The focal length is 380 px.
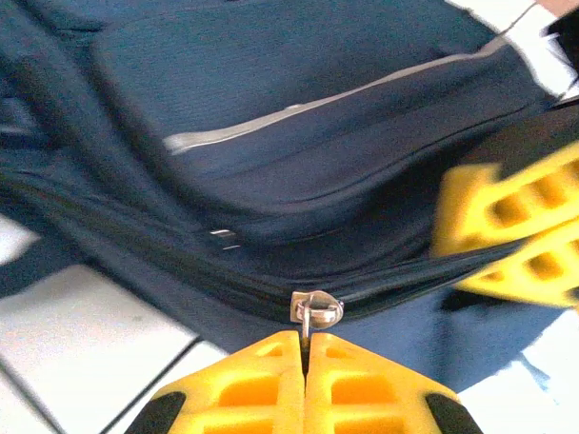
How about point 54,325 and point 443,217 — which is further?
point 54,325

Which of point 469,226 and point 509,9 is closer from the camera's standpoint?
point 469,226

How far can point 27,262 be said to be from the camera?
0.203 meters

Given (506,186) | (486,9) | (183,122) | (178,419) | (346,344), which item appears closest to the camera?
(178,419)

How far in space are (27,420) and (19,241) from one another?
9.2cm

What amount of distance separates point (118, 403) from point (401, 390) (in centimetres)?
17.3

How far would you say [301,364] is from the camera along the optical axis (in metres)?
0.075

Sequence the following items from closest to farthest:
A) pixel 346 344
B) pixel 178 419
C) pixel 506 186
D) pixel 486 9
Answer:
pixel 178 419
pixel 346 344
pixel 506 186
pixel 486 9

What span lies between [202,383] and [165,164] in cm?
10.5

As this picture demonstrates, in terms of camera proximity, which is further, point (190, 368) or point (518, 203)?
point (190, 368)

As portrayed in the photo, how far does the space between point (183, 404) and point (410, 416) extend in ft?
0.120

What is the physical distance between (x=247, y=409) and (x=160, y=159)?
11.8cm

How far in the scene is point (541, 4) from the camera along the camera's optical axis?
1.702ft

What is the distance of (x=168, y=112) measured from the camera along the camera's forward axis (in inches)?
6.51

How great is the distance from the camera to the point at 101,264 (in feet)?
0.708

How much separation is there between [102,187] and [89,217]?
0.134 feet

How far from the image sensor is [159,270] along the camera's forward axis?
12.0 cm

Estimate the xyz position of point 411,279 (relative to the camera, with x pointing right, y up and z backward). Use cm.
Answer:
(3.3, -1.7, -10.2)

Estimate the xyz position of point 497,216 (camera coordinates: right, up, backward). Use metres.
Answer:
(0.069, 0.000, -0.124)

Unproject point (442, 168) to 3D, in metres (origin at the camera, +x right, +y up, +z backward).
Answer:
(0.081, 0.025, -0.198)

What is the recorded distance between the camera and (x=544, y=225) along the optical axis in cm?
11.3

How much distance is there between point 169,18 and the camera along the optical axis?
0.208 metres

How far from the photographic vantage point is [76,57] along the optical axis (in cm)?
19.4
